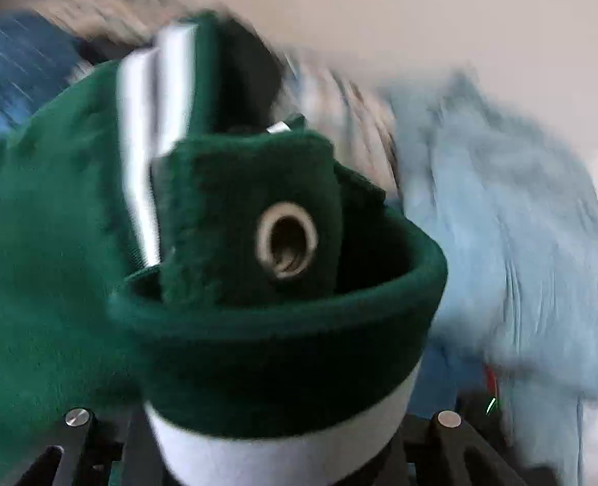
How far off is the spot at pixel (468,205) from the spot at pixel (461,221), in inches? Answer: 2.6
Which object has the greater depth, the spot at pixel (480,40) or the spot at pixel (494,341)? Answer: spot at pixel (480,40)
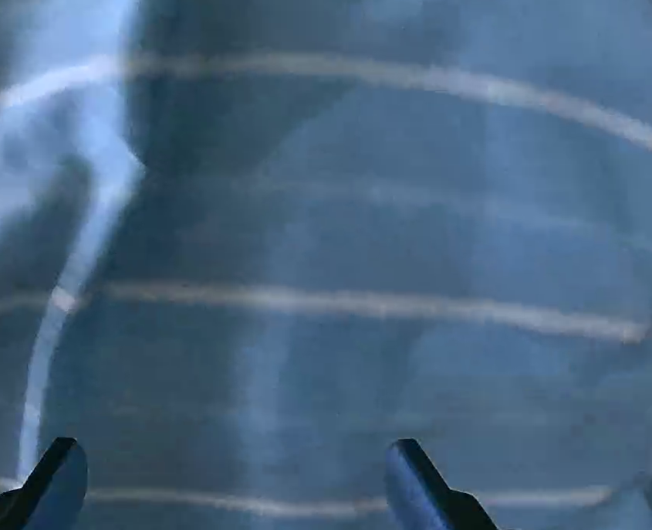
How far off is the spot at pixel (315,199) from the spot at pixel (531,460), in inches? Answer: 4.1
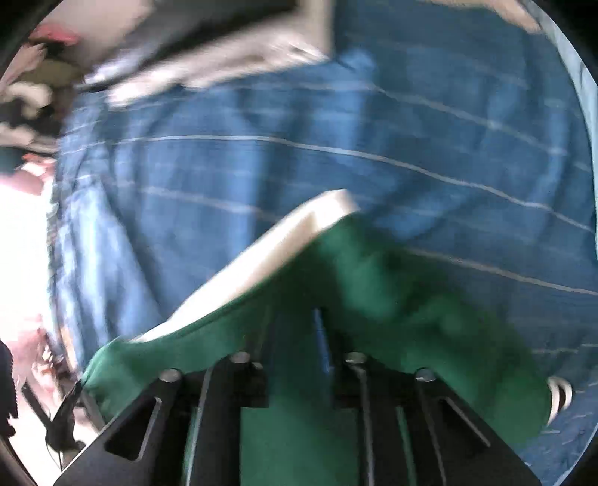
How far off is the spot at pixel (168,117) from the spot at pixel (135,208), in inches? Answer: 4.5
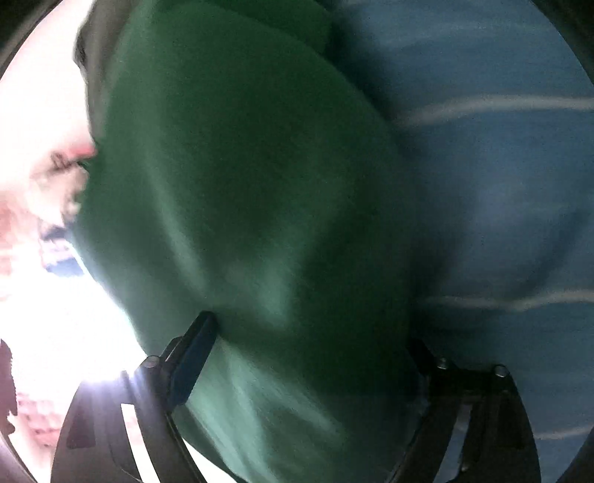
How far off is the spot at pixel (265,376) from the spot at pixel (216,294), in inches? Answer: 1.7
